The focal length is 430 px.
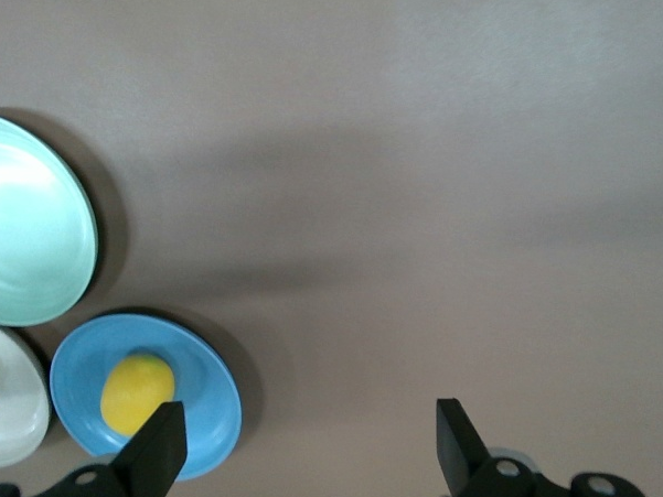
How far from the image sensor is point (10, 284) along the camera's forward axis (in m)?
0.42

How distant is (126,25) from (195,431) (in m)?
0.39

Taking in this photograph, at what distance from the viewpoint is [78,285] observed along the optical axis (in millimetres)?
405

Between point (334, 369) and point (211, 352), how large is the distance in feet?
0.40

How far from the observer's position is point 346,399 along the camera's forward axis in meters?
0.43

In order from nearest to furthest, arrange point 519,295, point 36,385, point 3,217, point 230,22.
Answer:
point 230,22
point 519,295
point 3,217
point 36,385

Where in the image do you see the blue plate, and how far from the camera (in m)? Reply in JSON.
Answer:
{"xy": [200, 398], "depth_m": 0.442}

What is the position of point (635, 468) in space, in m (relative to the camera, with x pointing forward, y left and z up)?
(0.418, -0.306, -0.222)

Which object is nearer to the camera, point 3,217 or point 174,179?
point 174,179

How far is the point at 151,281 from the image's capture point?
1.359ft

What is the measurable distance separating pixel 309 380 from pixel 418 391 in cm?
10.9

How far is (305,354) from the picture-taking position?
42.0cm

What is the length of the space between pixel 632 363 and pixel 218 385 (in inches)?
15.51

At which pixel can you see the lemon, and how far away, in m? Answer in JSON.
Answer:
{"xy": [137, 393], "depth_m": 0.399}

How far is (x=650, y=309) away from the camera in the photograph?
0.36 meters

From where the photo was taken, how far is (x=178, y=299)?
41.7 cm

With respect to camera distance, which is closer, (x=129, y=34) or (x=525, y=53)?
(x=525, y=53)

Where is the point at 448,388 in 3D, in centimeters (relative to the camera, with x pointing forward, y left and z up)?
(41.3, -11.4, -13.7)

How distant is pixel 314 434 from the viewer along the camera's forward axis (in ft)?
1.48
